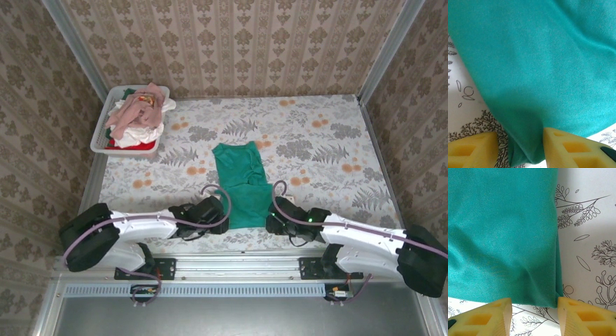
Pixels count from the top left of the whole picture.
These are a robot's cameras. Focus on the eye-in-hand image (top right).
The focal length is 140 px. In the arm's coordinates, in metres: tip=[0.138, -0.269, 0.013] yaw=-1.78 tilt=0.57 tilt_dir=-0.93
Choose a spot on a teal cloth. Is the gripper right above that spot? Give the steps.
Teal cloth: pixel (543, 63)
Spot straight below the gripper: (519, 134)
Error right in the image ≈ 0.014 m
Error up in the image ≈ 0.048 m
Image right, in the arm's axes = (cos(yaw), sin(yaw)) = (cos(-1.78), sin(-1.78)) = (-0.208, -0.978)
Image up, in the arm's axes = (-sin(yaw), cos(yaw)) = (0.978, -0.208)
Move = error right × image right + error up × image up = 0.014 × (-0.208, -0.978) + 0.048 × (0.978, -0.208) = (0.044, -0.024) m
Target = tip + move = (0.138, -0.269) + (0.044, -0.024) = (0.182, -0.293) m
Distance to move = √(0.044² + (-0.024)²) = 0.050 m
Lined up (within 0.02 m)? 0.050 ≥ 0.02, so no
